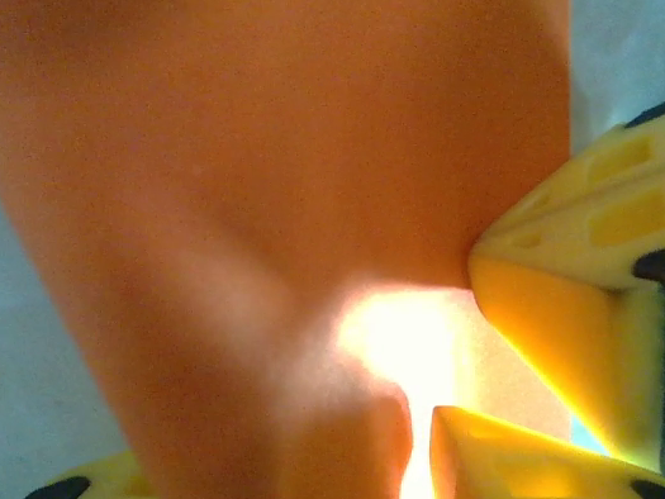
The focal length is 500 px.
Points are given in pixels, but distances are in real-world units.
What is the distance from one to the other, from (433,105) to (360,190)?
0.70 inches

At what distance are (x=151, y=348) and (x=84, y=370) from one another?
1.2cm

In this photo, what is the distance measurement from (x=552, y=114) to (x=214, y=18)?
59 mm

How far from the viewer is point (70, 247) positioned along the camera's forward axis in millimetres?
66

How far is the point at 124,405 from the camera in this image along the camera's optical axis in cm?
7.6

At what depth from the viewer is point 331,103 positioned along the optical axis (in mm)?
72

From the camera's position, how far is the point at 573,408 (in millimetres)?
77

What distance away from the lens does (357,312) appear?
0.282 ft

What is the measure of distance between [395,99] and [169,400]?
0.057 metres

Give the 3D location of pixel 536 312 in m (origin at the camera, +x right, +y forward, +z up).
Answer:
(0.031, 0.075, -0.010)

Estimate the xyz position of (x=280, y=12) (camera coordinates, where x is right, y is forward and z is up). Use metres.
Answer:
(-0.007, 0.066, 0.032)

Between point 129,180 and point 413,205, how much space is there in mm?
43

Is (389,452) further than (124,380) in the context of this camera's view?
Yes

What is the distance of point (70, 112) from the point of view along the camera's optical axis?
0.062 meters

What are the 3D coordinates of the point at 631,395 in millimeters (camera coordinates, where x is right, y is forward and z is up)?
(39, 63, -19)

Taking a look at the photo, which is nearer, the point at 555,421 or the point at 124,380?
the point at 124,380

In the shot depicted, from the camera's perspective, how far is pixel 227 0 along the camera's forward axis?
6.4 centimetres

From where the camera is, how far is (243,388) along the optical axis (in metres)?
0.080

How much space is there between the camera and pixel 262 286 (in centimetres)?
7.7

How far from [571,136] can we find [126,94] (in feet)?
0.246
